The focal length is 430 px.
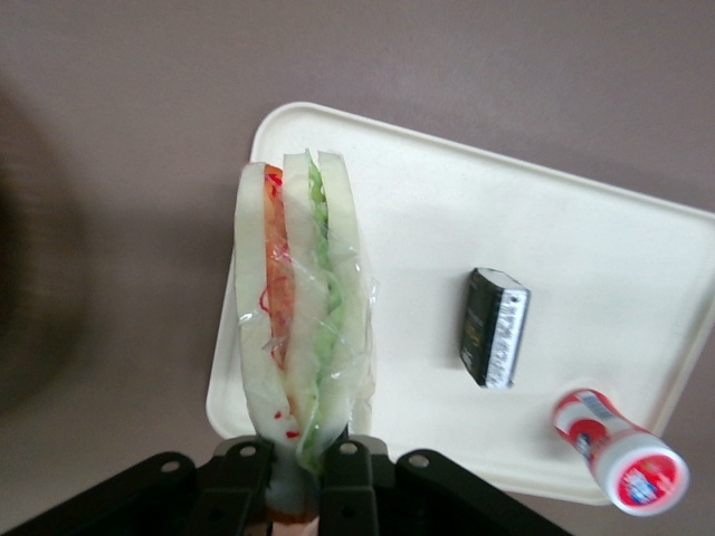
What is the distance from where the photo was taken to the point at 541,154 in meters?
0.323

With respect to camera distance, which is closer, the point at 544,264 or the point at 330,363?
the point at 330,363

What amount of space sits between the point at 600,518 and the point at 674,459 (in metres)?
0.149

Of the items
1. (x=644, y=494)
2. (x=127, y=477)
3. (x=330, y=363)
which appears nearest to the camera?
(x=127, y=477)

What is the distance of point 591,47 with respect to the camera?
0.306 metres

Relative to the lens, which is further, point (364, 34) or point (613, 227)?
point (613, 227)

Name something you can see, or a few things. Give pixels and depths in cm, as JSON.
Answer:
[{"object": "small black box", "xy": [494, 327], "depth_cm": 30.2}, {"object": "wrapped sandwich", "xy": [298, 325], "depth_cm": 14.0}, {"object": "red-capped cup", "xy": [620, 453], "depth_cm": 31.8}, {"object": "cream tray", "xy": [580, 246], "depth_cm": 34.3}]

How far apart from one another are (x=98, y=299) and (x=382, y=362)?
0.225 m

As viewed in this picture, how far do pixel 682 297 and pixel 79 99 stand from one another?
0.486 meters

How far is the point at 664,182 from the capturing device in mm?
334

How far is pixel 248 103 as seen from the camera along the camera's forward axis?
301 millimetres

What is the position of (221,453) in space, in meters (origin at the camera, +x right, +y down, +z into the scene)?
(-0.038, 0.049, 0.118)

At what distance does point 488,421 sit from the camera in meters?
0.378

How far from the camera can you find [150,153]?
0.304 meters

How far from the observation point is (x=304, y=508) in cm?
11.9

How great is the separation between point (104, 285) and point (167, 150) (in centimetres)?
11.3

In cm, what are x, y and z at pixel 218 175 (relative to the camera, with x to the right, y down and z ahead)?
(-10.2, -7.1, 31.2)

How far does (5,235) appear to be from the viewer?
310 millimetres
